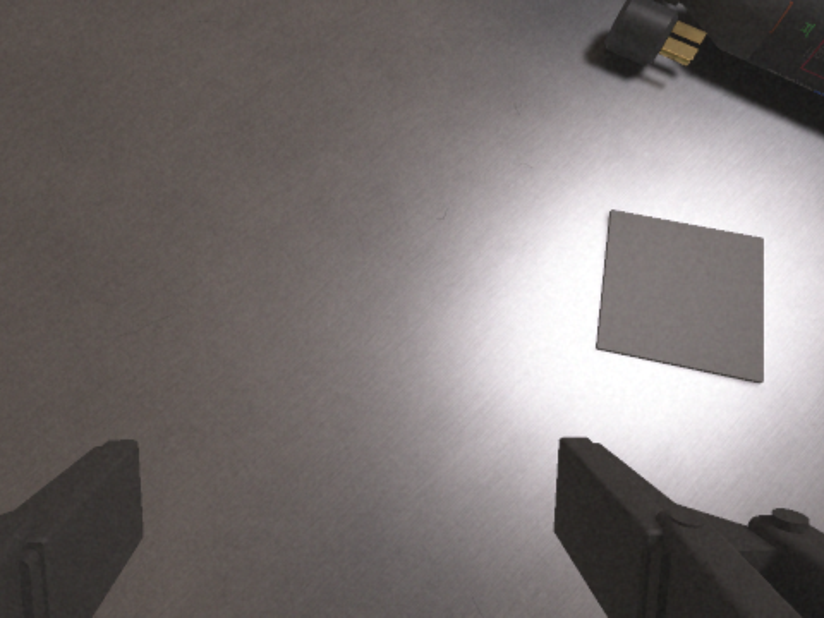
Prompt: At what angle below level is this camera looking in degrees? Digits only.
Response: 69

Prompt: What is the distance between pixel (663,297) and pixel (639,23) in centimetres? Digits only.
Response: 14.7

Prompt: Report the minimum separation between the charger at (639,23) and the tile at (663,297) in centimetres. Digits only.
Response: 9.0

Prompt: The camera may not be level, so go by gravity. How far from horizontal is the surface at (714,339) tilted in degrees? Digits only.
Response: 0

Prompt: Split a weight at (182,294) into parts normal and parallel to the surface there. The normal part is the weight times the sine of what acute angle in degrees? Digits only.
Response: 90

